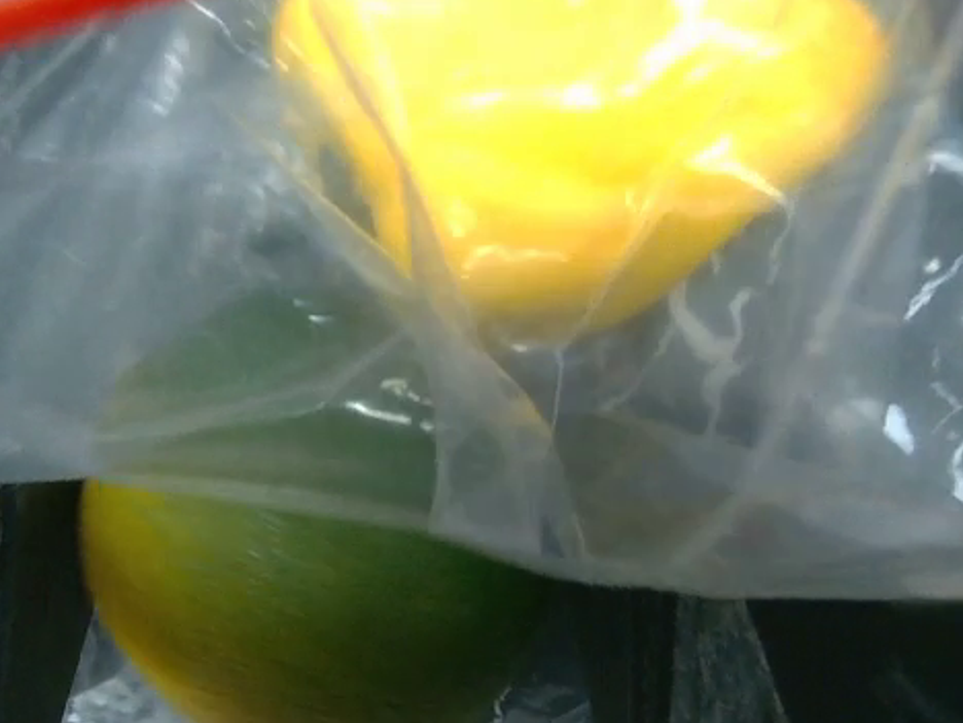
Prompt: fingers to the green-and-yellow fruit at (307, 606) how far
Answer in mm. Digits only.
Response: 48

